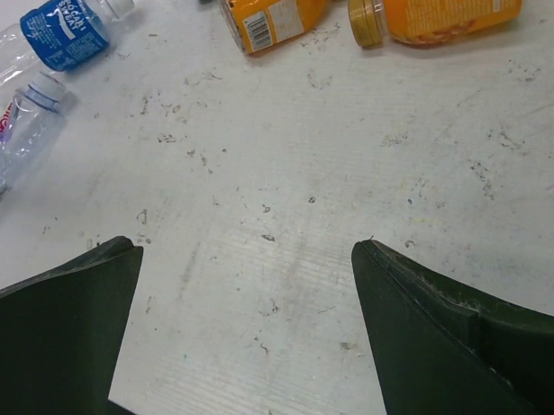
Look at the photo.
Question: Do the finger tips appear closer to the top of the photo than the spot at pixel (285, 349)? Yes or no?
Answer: Yes.

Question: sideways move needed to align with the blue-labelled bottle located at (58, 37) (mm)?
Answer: Around 204 millimetres to the left.

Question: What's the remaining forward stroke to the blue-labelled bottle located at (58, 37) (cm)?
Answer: Looks like 31.6 centimetres.

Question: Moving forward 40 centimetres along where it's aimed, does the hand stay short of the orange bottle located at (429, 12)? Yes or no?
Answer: No

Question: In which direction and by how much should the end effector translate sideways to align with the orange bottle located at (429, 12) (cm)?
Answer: 13.1 centimetres to the right or so.

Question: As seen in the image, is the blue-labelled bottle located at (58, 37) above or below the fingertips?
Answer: The blue-labelled bottle located at (58, 37) appears above the fingertips in the image.

